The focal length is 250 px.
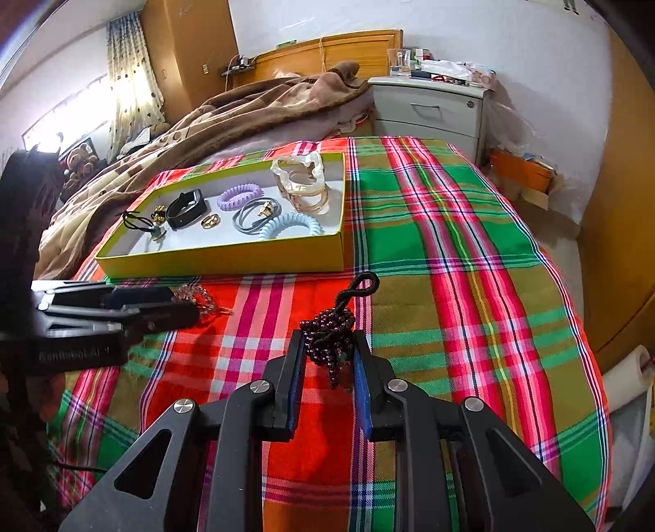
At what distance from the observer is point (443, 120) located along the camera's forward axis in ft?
2.087

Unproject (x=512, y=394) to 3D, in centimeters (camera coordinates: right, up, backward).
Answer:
(10.3, -6.6, -9.9)

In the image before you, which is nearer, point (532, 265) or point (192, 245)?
point (532, 265)

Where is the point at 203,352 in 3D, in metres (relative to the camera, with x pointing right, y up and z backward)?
(-0.080, -0.051, -0.146)

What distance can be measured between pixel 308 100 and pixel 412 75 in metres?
0.397

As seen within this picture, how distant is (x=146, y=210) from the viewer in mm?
279

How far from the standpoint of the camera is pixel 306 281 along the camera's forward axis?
0.174 meters

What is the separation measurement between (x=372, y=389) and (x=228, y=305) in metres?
0.126

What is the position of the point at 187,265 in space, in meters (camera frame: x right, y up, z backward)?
(-0.113, 0.007, -0.183)

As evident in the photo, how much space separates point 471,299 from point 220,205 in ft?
0.852

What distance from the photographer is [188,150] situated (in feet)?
1.692

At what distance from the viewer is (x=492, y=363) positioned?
0.115 metres

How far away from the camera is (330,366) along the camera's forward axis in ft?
0.336

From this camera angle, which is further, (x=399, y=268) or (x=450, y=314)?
(x=399, y=268)

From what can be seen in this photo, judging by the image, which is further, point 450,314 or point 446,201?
point 446,201

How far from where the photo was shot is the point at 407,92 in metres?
0.636

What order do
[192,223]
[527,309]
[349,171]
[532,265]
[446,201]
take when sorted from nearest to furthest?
[527,309] → [532,265] → [446,201] → [192,223] → [349,171]

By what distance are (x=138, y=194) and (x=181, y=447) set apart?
0.604 meters

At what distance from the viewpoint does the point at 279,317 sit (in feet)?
0.521

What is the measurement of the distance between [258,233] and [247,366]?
0.122m

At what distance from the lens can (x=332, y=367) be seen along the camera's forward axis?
0.103 meters

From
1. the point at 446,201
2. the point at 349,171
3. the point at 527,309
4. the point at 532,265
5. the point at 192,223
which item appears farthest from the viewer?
the point at 349,171

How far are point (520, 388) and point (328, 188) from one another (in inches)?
9.77
